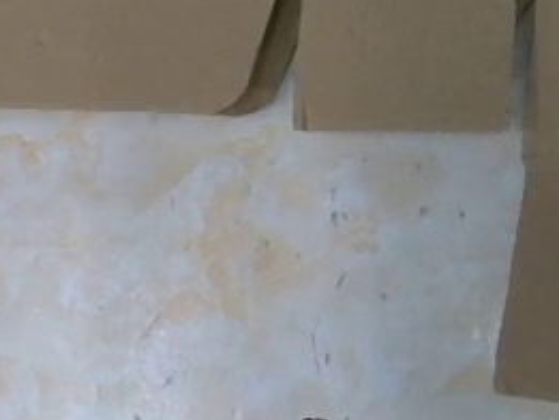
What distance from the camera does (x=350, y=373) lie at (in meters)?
0.28

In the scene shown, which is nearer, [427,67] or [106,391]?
[427,67]

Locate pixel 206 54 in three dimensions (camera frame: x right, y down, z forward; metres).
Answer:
(-0.024, -0.048, 0.296)

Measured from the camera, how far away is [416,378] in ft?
0.88

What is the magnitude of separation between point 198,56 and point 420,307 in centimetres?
10.2

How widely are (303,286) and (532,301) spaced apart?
0.208ft

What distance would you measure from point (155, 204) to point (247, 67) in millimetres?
53

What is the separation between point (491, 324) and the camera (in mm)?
263

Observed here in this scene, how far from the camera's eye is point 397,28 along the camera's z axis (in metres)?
0.28

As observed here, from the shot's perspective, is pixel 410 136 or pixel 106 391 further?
pixel 106 391

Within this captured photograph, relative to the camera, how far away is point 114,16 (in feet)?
1.01

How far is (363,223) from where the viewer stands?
0.28 m

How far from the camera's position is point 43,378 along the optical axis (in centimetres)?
31.9

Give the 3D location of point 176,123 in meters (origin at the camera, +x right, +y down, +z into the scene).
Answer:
(-0.034, -0.028, 0.306)

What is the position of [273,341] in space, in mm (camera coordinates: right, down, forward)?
(-3, 40, 286)

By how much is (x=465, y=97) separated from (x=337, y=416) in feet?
0.31

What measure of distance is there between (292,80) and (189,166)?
0.136ft

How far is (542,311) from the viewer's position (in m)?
0.26

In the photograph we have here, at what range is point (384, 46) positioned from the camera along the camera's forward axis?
279mm

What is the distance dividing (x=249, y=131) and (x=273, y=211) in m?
0.03

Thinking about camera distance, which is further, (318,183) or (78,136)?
(78,136)
